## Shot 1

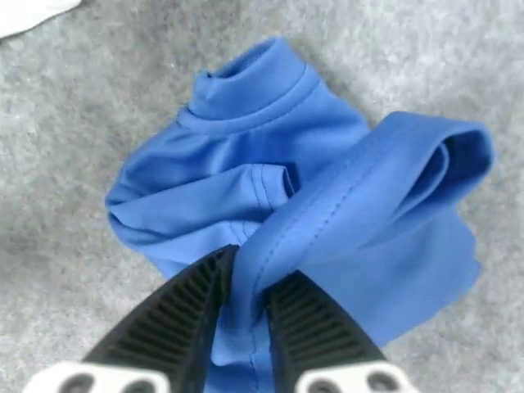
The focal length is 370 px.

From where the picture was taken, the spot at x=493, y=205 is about 20.8 centimeters away.
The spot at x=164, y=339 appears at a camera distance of 8.7 centimeters.
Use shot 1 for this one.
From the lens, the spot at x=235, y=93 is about 16.5 centimeters away.
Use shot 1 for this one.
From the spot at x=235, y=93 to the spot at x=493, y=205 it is 15.6 centimeters.
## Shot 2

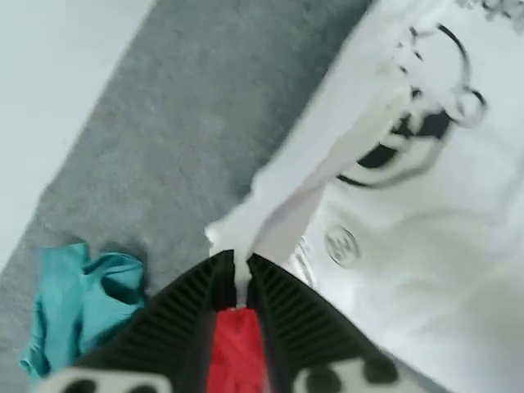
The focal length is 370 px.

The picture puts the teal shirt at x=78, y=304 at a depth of 35.7 centimeters.
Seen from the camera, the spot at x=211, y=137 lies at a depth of 34.4 centimeters.
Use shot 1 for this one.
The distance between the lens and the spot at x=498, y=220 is 21.1 centimeters.
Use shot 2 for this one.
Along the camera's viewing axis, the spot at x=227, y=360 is 27.5 centimeters out.
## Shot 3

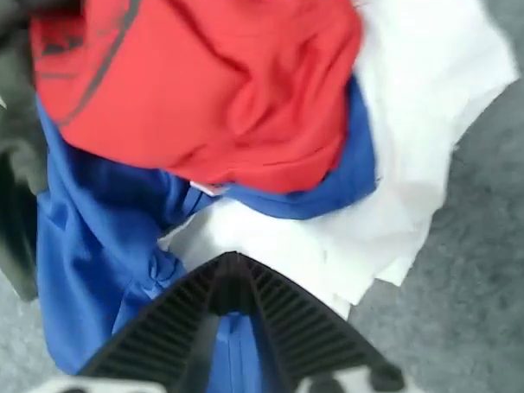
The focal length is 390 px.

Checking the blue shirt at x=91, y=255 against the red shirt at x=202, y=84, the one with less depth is the red shirt.
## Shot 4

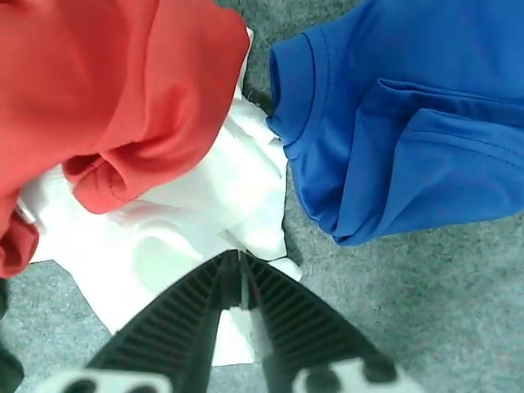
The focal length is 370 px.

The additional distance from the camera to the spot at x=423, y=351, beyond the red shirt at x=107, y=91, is 13.6 centimeters.
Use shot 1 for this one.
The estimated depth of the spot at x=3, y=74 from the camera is 17.7 centimeters.
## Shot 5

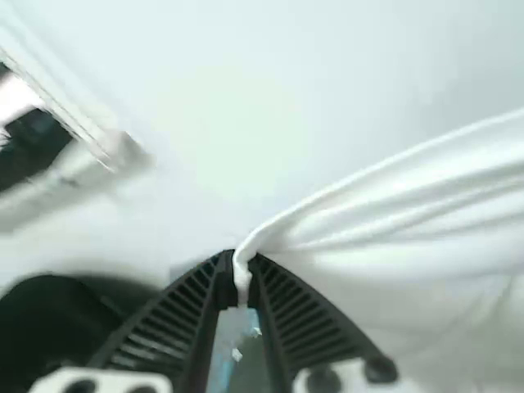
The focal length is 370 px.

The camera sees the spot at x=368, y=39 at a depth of 40.8 centimeters.
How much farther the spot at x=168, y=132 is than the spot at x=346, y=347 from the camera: 45.5 centimeters.
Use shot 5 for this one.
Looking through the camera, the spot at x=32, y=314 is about 77.0 centimeters away.
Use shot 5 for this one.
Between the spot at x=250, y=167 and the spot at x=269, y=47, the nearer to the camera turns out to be the spot at x=269, y=47.
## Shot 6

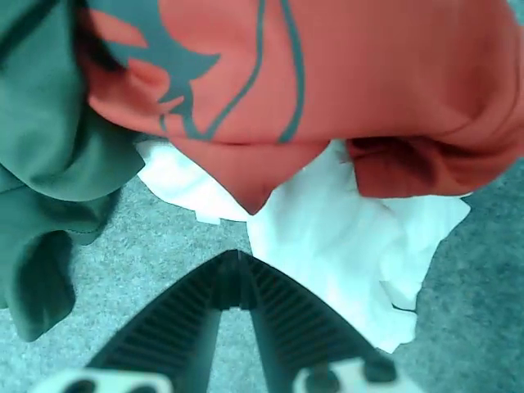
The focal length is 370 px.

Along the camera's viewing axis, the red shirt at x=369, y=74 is 10.4 centimeters out.
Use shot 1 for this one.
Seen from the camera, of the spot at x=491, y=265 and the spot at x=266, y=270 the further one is the spot at x=491, y=265.
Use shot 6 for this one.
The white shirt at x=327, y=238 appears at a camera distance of 13.4 centimeters.
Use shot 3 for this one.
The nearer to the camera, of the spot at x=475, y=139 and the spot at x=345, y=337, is the spot at x=345, y=337.
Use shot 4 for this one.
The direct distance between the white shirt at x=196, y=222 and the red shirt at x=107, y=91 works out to 7.7 centimeters.
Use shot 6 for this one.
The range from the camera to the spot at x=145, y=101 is 14.0 centimeters.
